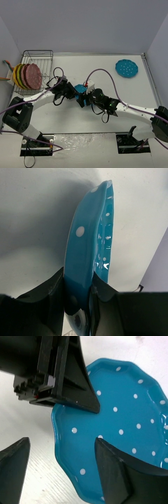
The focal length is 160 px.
Input: Compute the depth of the glossy teal plate at pixel 126,431 in camera coordinates. I need it in inches. Digits only.
Output: 8.5
Input: Do I correct left or right to get aligned with the glossy teal plate at pixel 126,431?
Output: right
